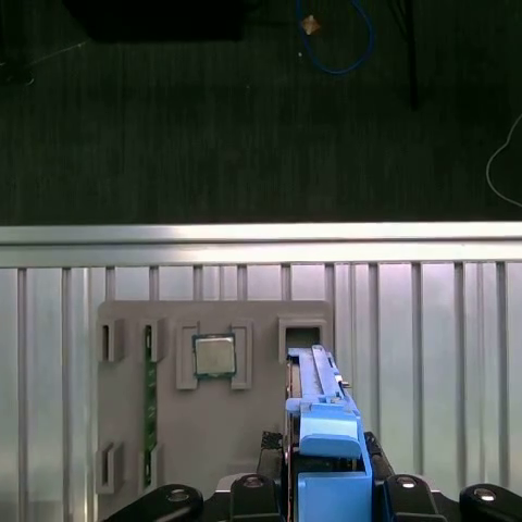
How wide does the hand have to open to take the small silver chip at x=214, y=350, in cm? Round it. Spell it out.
Three centimetres.
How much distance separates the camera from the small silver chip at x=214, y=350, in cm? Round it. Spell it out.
Thirty-seven centimetres.
